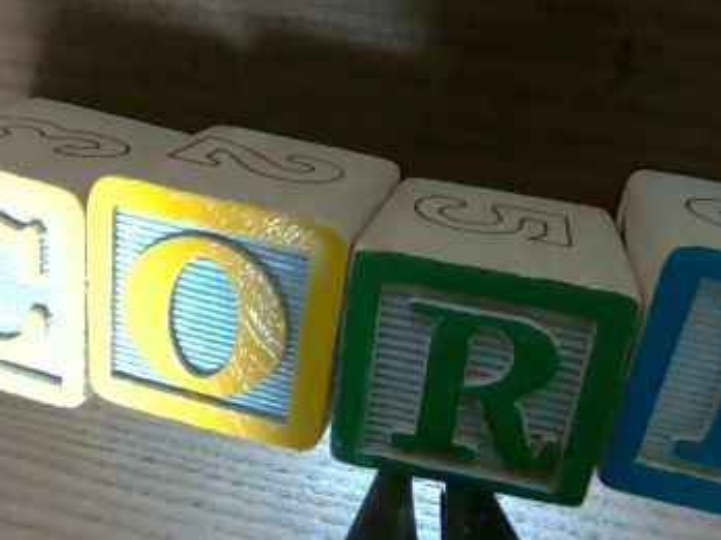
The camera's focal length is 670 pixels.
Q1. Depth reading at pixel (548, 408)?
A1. 7.0 centimeters

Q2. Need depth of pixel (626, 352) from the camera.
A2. 6.7 centimeters

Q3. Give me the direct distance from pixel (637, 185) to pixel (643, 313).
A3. 2.4 centimeters

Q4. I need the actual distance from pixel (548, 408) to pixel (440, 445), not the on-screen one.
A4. 1.3 centimeters

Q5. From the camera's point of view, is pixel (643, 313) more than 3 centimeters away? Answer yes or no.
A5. Yes

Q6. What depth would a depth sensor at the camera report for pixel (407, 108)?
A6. 9.3 centimeters

